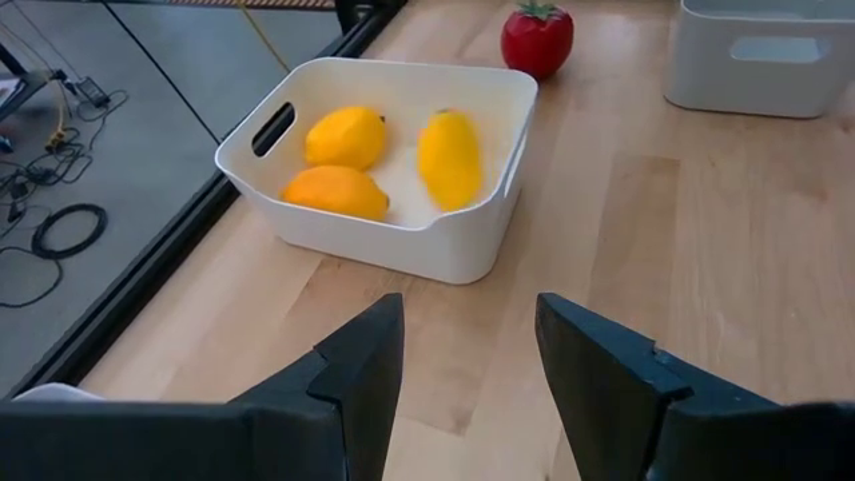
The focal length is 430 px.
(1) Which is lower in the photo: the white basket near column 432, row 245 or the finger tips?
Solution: the finger tips
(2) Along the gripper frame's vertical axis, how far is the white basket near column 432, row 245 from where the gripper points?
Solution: 3.3 cm down
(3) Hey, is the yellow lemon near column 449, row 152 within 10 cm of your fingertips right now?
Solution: no
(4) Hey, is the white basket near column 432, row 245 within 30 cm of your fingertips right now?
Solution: yes
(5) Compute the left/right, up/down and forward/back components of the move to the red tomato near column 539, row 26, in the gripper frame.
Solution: 8.5 cm right, 10.8 cm up and 33.3 cm forward
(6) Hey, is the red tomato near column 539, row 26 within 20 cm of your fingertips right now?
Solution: no
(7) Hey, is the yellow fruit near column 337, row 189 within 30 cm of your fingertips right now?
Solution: yes
